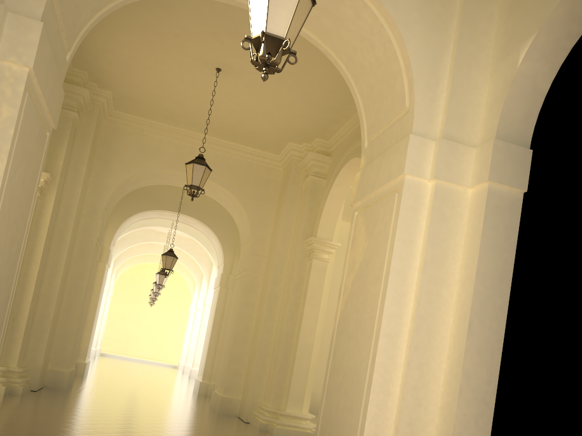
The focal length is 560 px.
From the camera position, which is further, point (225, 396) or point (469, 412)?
point (225, 396)

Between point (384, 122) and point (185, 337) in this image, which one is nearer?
point (384, 122)

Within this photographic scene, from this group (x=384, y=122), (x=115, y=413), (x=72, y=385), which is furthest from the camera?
(x=72, y=385)

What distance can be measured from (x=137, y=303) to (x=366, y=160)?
3408 cm

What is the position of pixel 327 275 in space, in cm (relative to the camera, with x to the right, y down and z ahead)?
(82, 130, 1248)

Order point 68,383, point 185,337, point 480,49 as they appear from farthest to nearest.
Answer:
point 185,337 > point 68,383 > point 480,49

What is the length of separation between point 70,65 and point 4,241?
7470mm

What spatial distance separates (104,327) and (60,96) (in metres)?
28.6

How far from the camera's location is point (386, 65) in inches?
256

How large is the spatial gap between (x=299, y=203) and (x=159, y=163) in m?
3.56

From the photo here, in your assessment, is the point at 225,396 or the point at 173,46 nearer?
the point at 173,46

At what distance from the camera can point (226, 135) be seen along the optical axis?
1382 centimetres

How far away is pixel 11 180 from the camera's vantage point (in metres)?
5.05

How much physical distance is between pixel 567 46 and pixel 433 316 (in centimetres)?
284

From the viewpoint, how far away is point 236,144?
46.6ft

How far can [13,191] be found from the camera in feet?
16.9

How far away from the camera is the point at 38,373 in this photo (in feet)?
36.6

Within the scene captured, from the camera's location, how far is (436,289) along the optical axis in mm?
5530

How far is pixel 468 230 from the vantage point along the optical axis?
18.7 feet

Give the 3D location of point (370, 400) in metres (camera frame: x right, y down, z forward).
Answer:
(0.78, 1.76, 5.22)

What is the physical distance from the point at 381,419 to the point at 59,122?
30.5ft

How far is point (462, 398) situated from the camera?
504cm

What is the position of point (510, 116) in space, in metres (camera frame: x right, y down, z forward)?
(2.18, -0.99, 5.75)
